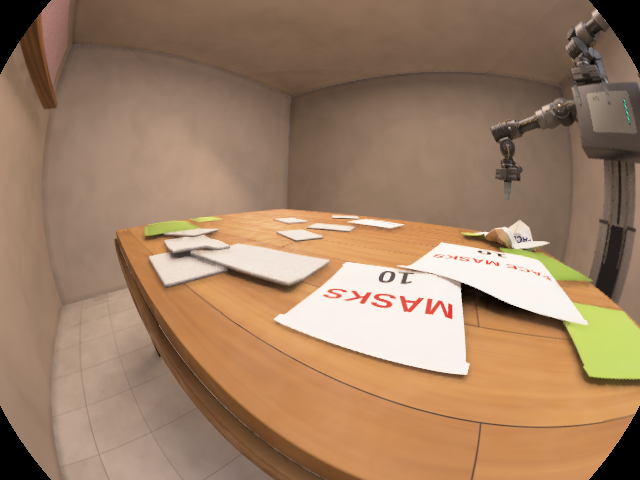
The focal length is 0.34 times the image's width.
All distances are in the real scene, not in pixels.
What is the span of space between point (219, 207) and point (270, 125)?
1441mm

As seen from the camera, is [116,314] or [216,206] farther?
[216,206]

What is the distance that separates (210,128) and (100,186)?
1.40m

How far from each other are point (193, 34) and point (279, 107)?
1848mm

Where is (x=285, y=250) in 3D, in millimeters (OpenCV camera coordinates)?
(-83, 25, 516)

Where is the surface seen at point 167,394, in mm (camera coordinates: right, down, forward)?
(-707, 716, 647)

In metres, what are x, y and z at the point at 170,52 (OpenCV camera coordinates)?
(-1.606, -2.014, 1.298)

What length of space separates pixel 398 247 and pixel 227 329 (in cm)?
49.3

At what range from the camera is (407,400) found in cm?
11.9

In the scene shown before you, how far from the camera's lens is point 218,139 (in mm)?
2216

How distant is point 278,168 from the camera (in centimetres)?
314.4

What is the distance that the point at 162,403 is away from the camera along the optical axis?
1.928 feet

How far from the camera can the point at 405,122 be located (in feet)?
7.22

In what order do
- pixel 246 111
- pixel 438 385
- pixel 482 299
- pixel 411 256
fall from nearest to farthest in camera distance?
pixel 438 385 → pixel 482 299 → pixel 411 256 → pixel 246 111

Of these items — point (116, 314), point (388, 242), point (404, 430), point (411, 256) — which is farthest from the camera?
point (116, 314)

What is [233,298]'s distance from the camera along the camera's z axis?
0.27m

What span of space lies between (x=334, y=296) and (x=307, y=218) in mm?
899

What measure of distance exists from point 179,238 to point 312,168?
2710mm

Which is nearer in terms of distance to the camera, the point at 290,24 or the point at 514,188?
the point at 290,24

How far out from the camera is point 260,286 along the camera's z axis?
0.31 metres

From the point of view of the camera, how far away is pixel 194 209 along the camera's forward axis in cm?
214.6

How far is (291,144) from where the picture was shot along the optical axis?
3192 mm

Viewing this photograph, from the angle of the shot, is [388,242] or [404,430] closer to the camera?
[404,430]
